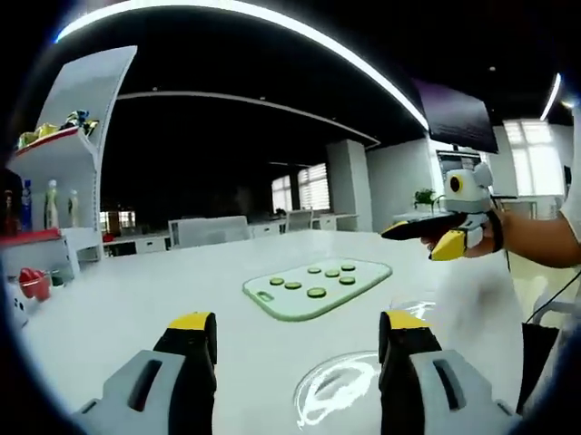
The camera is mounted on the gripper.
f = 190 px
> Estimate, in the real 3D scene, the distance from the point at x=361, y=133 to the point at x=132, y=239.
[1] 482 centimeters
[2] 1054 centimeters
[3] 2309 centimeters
1
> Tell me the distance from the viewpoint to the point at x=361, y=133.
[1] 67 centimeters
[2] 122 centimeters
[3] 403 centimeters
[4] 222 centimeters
3
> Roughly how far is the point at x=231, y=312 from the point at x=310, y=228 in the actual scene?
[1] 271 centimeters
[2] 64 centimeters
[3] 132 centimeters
1
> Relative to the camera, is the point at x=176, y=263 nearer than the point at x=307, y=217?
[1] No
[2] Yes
2
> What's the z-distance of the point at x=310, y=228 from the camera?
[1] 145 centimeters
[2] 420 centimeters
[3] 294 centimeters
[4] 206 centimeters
3
